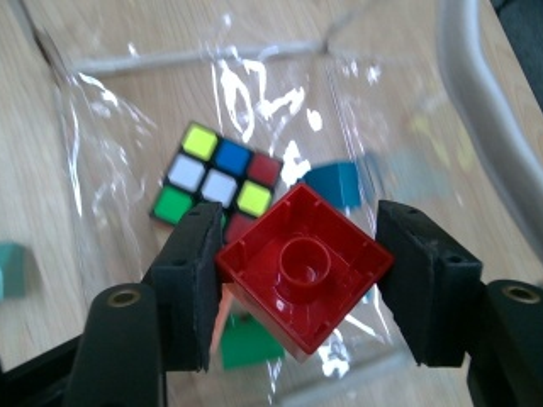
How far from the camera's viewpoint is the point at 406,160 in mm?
291

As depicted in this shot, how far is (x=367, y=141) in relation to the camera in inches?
11.23

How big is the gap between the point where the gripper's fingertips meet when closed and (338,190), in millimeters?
127

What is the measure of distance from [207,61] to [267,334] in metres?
0.19

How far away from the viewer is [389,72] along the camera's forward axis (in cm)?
30.6

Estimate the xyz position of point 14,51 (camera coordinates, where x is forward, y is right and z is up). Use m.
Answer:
(0.235, -0.166, 0.098)

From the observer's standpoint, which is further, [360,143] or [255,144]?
[360,143]

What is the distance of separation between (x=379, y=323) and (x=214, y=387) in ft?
0.39

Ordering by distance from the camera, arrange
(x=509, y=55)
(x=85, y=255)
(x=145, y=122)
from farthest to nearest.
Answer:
(x=509, y=55)
(x=145, y=122)
(x=85, y=255)

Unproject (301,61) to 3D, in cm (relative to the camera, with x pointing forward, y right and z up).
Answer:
(28.6, 2.3, 11.0)

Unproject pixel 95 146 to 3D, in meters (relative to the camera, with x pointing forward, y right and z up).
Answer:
(0.234, -0.112, 0.036)

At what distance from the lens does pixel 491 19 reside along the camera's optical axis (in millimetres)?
350

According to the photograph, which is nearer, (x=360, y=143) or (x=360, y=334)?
(x=360, y=334)

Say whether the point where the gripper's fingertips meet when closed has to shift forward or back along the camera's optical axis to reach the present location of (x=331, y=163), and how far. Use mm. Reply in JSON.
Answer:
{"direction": "forward", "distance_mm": 126}

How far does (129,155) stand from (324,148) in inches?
5.38

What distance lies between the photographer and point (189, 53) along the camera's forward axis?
0.26 meters

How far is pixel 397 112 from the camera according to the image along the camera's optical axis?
0.980ft

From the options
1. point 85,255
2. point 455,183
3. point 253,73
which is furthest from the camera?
point 455,183

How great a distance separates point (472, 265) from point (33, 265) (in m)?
0.23

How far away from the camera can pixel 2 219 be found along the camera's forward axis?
0.694 ft

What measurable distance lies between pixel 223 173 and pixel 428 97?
0.691ft

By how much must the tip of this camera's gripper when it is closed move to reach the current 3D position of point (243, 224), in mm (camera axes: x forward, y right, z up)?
(76, -22, -2)

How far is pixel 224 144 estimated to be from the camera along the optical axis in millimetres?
195

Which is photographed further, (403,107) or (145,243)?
(403,107)

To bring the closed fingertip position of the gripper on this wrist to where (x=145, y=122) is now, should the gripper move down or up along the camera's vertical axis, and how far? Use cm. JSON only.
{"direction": "up", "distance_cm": 6.2}

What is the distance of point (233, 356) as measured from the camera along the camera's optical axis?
185 millimetres

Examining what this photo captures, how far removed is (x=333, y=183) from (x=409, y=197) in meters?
0.08
